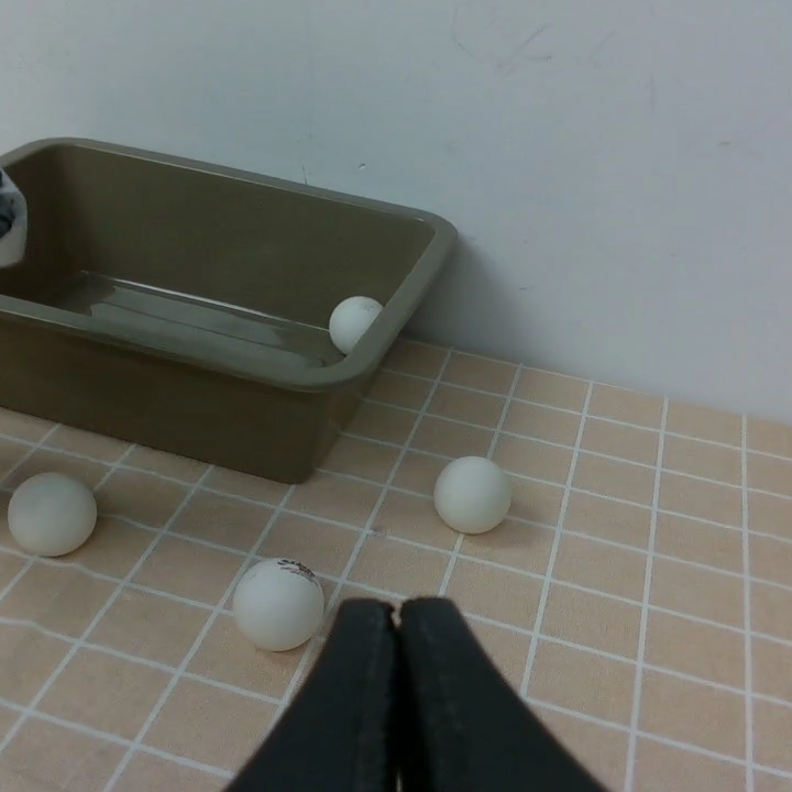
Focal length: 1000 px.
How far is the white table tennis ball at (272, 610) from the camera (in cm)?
42.4
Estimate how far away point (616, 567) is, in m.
0.51
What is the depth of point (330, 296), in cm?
67.9
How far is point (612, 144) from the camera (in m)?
0.58
